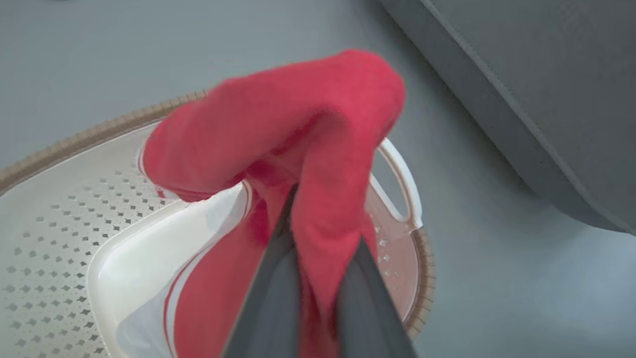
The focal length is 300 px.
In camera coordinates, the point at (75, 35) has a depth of 39.3 cm.
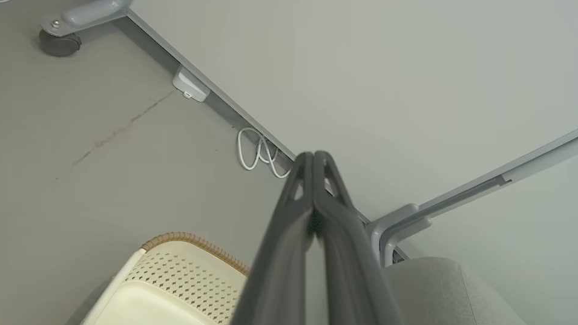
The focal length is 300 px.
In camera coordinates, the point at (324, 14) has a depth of 61.4 cm.
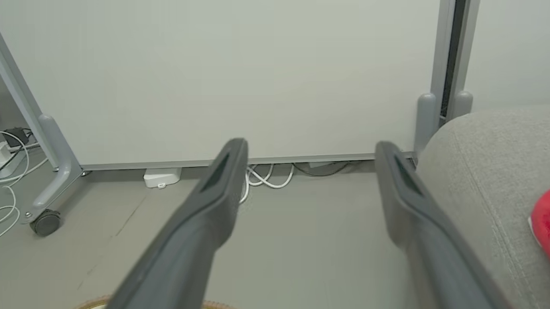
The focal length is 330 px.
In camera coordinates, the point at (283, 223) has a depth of 78.1 cm.
